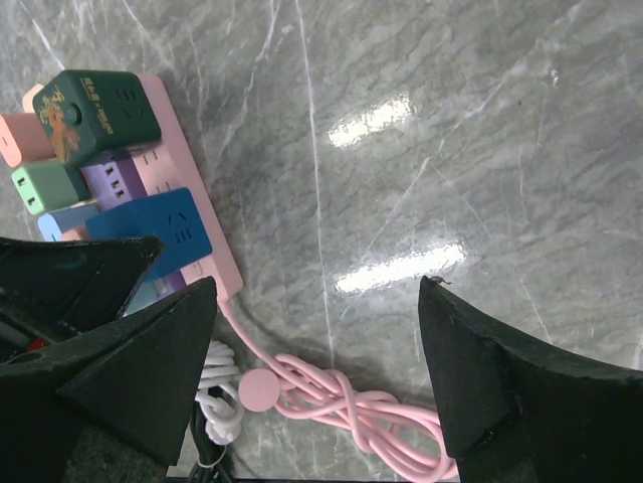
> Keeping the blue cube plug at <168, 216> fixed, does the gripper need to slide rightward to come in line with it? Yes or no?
No.
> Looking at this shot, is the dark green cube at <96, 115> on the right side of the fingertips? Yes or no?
No.
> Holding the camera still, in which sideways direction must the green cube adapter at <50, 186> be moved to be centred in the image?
Right.
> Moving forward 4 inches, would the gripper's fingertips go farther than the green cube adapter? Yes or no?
No.
